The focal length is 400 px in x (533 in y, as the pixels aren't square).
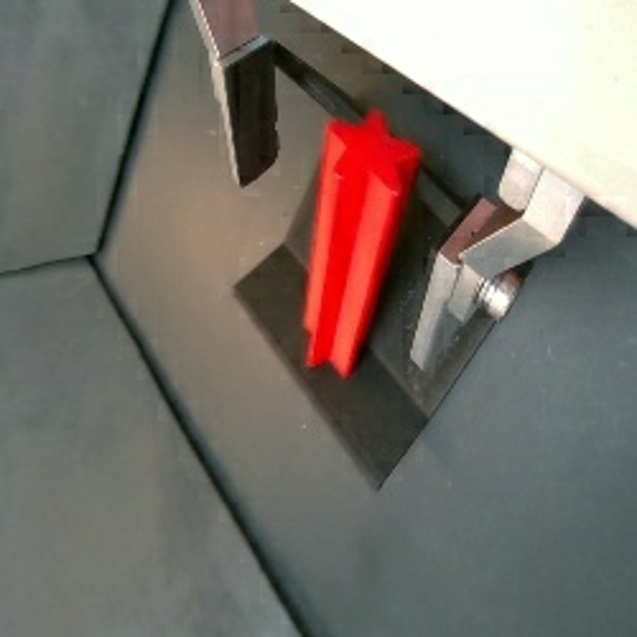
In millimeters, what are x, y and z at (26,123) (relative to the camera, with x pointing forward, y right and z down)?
(320, -239, -120)

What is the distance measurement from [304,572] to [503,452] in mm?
150

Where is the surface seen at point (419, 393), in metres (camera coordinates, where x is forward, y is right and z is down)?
(0.214, 0.054, 0.030)

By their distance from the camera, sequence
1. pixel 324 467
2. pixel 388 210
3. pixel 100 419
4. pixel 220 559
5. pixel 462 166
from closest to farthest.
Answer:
pixel 388 210 → pixel 462 166 → pixel 324 467 → pixel 220 559 → pixel 100 419

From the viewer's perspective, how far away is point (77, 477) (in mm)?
304

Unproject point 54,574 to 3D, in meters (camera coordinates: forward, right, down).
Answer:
(0.279, -0.189, 0.138)

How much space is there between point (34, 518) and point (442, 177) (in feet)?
1.102

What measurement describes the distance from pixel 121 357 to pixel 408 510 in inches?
10.07

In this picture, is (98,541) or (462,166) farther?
(98,541)

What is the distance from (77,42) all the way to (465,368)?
0.329m

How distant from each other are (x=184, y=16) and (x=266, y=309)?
18.9 cm

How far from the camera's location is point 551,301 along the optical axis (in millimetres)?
184

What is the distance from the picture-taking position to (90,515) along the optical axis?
0.962 ft

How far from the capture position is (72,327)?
353mm

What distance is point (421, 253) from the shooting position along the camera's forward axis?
20.7 cm

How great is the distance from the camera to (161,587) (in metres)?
0.276

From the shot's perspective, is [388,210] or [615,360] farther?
[615,360]

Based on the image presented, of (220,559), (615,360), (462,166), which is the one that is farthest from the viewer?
(220,559)

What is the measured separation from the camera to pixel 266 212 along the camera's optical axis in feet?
0.877

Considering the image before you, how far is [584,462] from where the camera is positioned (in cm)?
18.2

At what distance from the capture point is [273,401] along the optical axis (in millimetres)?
276

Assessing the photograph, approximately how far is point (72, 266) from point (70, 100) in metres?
0.118

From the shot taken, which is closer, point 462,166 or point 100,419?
point 462,166
